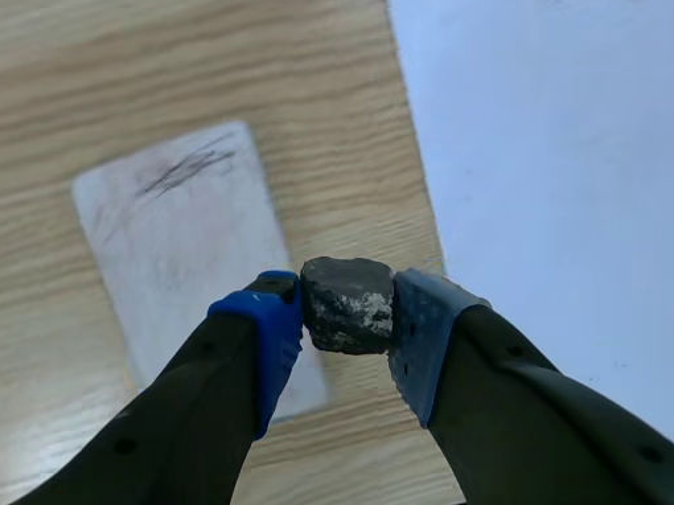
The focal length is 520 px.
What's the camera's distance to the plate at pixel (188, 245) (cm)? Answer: 17.1 centimetres.
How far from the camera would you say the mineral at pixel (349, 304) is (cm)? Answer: 12.8 centimetres.
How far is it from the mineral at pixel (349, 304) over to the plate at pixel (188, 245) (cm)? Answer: 6.7 centimetres.
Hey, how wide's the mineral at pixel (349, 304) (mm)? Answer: 23 millimetres.
